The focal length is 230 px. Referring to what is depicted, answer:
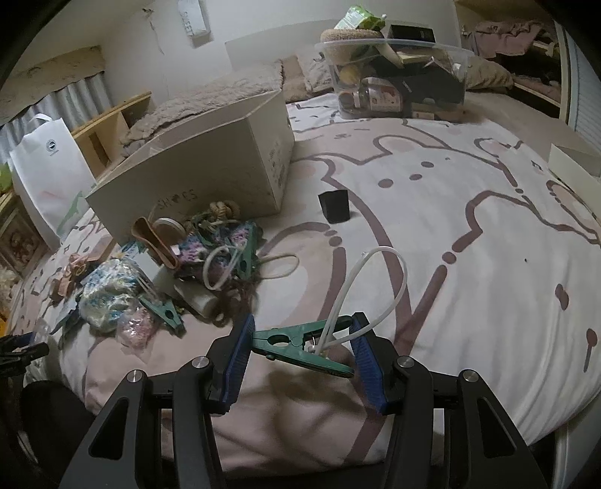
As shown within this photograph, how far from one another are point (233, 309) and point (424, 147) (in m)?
0.367

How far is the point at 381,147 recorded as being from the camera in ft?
1.109

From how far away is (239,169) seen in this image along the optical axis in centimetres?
22.0

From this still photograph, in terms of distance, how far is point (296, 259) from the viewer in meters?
0.202

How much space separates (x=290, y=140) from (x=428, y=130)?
0.923ft

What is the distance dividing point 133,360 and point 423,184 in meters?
0.363

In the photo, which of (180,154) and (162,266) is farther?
(180,154)

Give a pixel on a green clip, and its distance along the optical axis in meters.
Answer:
(297,348), 0.101 meters

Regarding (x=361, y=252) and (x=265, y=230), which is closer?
(x=361, y=252)

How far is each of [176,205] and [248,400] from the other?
237mm

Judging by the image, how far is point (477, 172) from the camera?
240 mm

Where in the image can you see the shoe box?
(195, 169)

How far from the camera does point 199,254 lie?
186 mm

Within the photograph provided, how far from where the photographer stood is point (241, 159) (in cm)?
21.2

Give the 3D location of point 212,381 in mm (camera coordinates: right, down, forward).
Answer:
(-32, 43, 69)

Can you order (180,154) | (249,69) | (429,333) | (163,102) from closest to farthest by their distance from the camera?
1. (429,333)
2. (180,154)
3. (249,69)
4. (163,102)

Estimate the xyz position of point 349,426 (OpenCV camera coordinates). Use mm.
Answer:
(26, 93, 102)

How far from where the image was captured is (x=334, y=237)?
211mm

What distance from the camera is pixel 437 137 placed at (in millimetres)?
338
